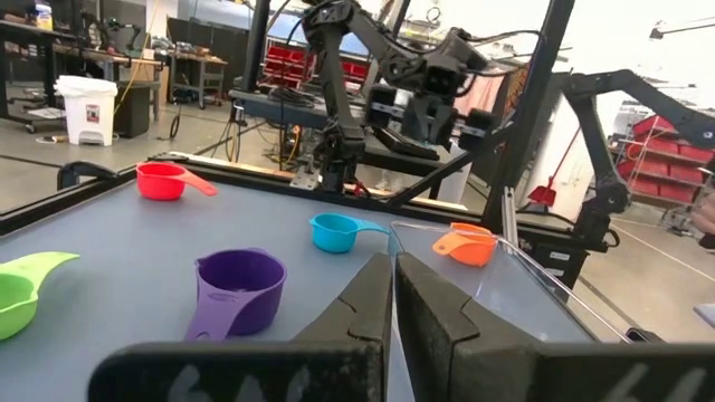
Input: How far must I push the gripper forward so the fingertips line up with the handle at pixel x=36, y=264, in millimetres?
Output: 196
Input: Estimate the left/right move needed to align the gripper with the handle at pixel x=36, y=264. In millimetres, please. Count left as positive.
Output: 312
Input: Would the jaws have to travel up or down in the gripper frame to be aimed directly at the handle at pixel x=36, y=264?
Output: down
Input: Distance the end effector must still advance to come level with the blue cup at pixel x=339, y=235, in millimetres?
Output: 383
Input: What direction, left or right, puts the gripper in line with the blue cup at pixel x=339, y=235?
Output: left
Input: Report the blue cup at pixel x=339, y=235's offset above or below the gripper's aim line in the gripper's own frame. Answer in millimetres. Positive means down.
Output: 166
